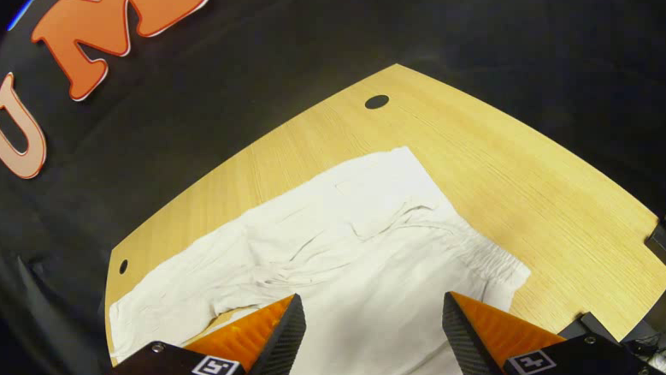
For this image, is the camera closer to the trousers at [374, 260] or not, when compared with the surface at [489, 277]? No.
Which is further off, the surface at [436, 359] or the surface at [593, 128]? surface at [593, 128]
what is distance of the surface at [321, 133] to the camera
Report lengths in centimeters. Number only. 55.2
